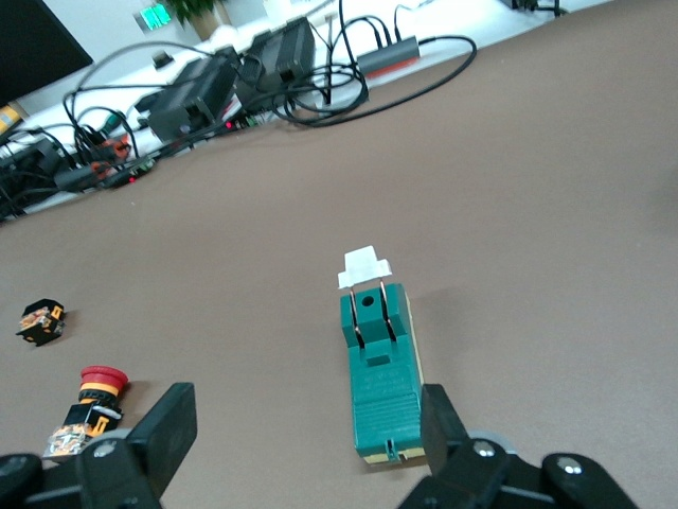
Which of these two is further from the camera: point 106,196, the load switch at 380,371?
Point 106,196.
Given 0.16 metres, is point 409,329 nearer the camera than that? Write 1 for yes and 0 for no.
0
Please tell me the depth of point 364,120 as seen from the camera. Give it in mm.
Depth: 541 millimetres.
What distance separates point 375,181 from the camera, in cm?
Point 375,181 sits about 44.5 centimetres away.
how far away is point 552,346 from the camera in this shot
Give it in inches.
10.3 inches or so.
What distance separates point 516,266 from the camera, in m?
0.312 metres, roughly.
